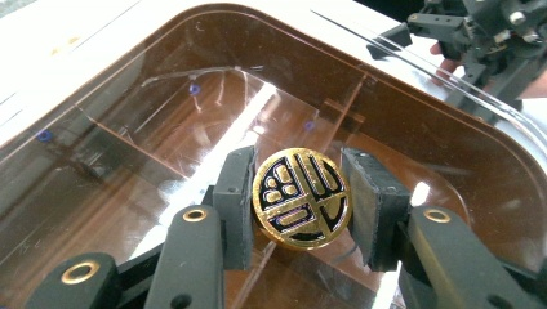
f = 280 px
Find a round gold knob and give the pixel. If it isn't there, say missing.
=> x=301, y=197
